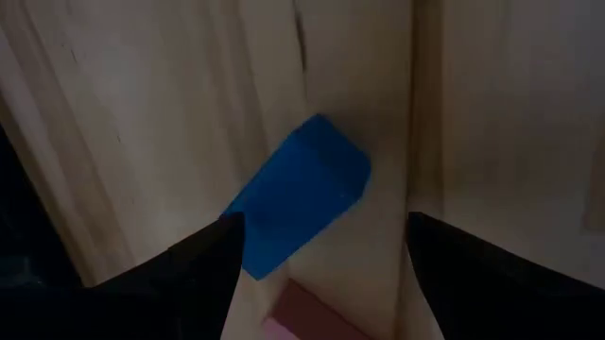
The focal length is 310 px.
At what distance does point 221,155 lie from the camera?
0.455ft

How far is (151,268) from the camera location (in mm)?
65

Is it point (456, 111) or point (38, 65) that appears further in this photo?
point (38, 65)

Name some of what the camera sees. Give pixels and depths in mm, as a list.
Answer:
- blue block (298, 193): 96 mm
- pink block (302, 316): 145 mm

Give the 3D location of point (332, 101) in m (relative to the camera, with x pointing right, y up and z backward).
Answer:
(0.010, 0.026, -0.112)

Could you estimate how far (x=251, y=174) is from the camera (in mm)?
137

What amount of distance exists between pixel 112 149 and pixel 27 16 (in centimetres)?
7.3

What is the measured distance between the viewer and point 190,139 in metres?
0.14

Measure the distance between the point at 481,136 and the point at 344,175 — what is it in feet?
0.16

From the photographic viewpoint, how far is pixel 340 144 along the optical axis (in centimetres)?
10.8

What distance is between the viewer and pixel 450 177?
0.11 m

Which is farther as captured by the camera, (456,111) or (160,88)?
(160,88)

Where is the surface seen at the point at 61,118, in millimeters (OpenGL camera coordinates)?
(-135, 30, -168)

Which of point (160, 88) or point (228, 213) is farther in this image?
point (160, 88)

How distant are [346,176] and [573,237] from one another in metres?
0.08

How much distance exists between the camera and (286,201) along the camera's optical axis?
9.8 centimetres

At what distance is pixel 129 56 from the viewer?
0.446 feet

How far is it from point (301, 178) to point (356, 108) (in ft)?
0.12
